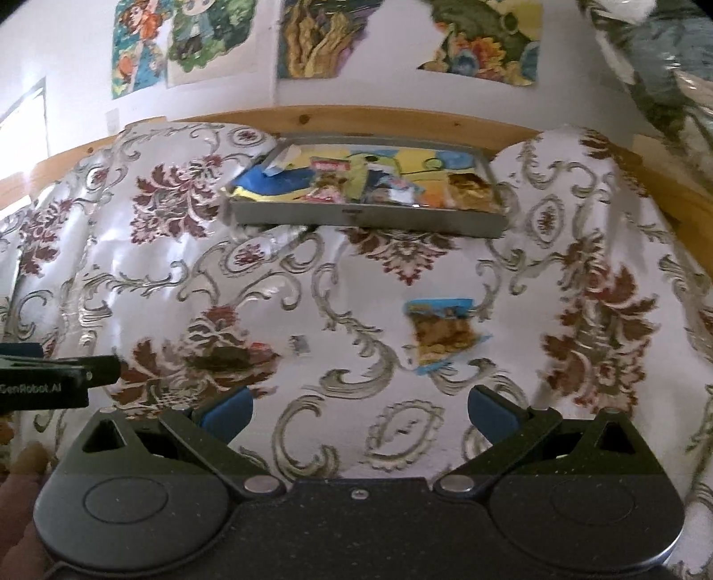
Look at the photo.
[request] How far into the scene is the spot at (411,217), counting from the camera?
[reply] 377 mm or so.
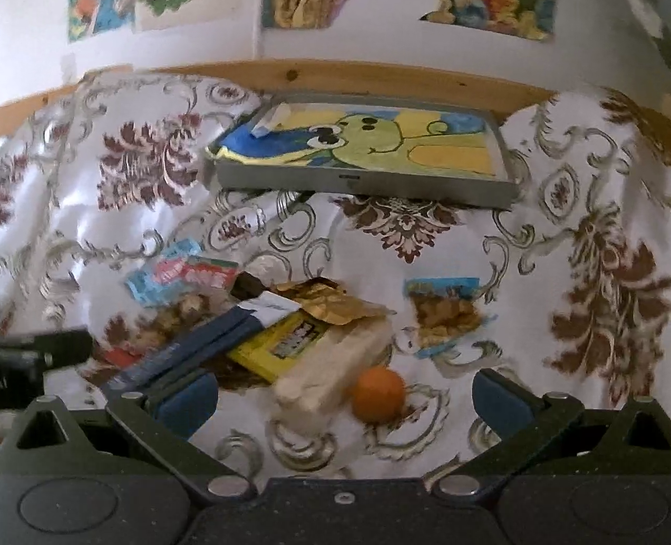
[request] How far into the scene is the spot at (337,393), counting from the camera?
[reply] 243 mm or so.
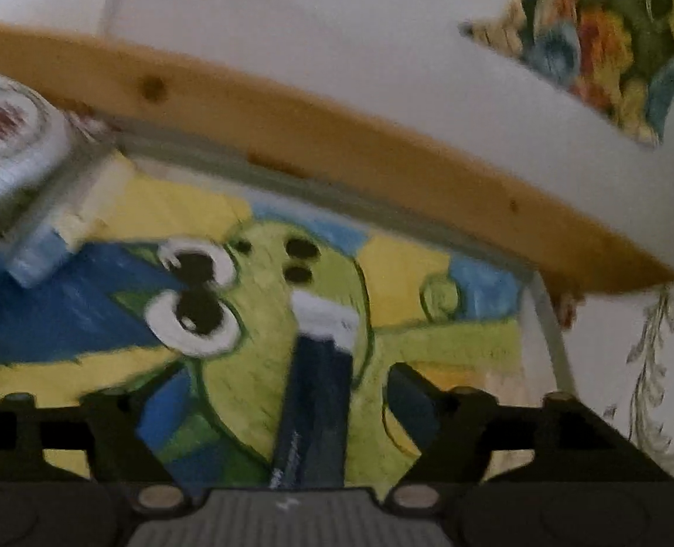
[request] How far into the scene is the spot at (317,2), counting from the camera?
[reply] 302 mm or so.
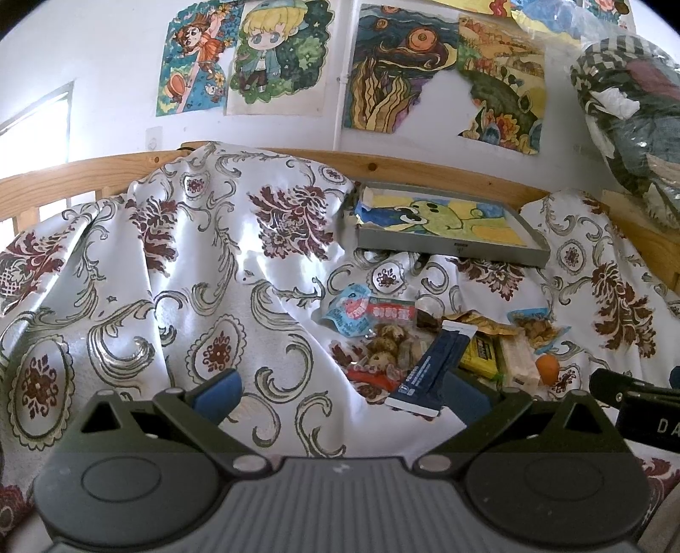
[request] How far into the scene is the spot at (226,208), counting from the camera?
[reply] 416 mm or so.
